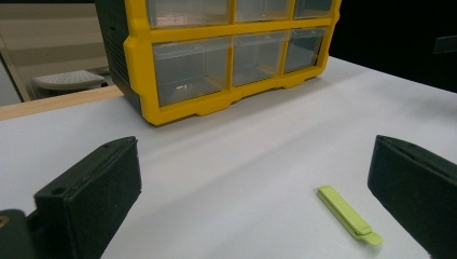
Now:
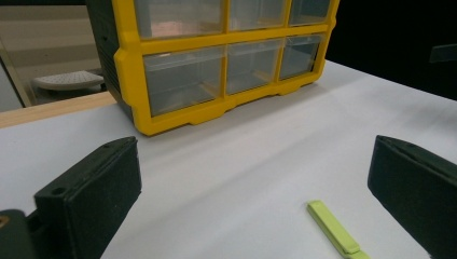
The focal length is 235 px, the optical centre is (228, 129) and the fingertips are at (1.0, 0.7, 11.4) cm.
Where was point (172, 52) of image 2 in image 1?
[181, 41]
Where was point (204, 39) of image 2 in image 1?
[211, 29]
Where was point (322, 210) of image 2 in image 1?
[333, 195]
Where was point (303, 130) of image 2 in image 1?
[309, 120]
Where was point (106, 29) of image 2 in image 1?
[114, 19]
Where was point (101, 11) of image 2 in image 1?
[110, 1]
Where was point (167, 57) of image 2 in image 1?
[175, 46]
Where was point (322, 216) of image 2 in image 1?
[333, 201]
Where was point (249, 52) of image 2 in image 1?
[255, 43]
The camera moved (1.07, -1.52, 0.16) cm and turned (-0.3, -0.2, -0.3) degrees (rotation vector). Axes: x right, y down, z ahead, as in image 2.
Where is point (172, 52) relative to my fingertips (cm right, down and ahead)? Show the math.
Same point in image 1: (181, 41)
Lens distortion: small
Without the rotation = (181, 41) rotated by (0.3, 0.2, 0.3) degrees = (182, 39)
Disparity in y = 39 - 52 = -13 px
Pixels from centre = 39 - 129 = -90 px
Depth = (focal length × move down - pixels from centre × move ahead) / disparity = (235 × (-1.52) - (-90) × 0.16) / (-13) = (-357.2 - (-14.4)) / (-13) = -342.8 / (-13) = 26.4 cm
Right of the camera = (x - centre x) × depth / focal length = (172 - 228) × 26.4 / 235 = -6.3 cm
Down from the camera = (y - centre y) × depth / focal length = (52 - 129) × 26.4 / 235 = -8.7 cm
From the fingertips = (right, down, depth) - fingertips = (-6.3, -8.7, 26.4) - (1.0, 0.7, 11.4) = (-7.3, -9.4, 15.0) cm
Between the fingers? no
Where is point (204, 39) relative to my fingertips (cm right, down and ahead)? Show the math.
Same point in image 1: (211, 29)
Lens distortion: small
Without the rotation = (211, 29) rotated by (0.3, 0.2, 0.3) degrees = (212, 27)
Disparity in y = 27 - 39 = -12 px
Pixels from centre = 27 - 129 = -102 px
Depth = (focal length × move down - pixels from centre × move ahead) / disparity = (235 × (-1.52) - (-102) × 0.16) / (-12) = (-357.2 - (-16.32)) / (-12) = -340.88 / (-12) = 28.4 cm
Right of the camera ≈ -3.0 cm
Down from the camera ≈ -11.0 cm
From the fingertips = (right, down, depth) - fingertips = (-3.0, -11.0, 28.4) - (1.0, 0.7, 11.4) = (-4.0, -11.7, 17.0) cm
Between the fingers? no
